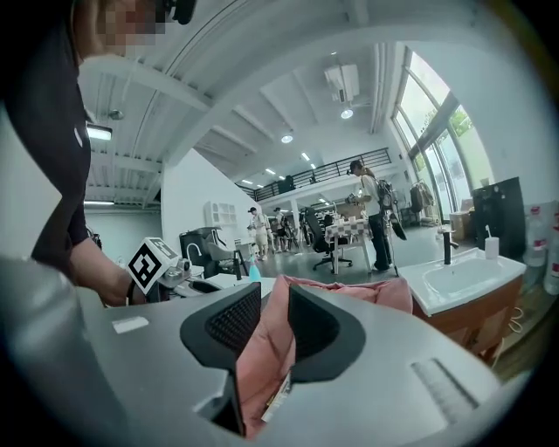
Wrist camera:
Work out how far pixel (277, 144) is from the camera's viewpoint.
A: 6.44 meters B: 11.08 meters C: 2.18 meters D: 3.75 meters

A

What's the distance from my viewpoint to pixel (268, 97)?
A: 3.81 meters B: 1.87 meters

A

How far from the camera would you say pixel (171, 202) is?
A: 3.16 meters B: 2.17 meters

B

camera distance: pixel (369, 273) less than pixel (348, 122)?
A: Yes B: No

A

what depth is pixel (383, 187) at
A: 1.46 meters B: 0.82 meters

A

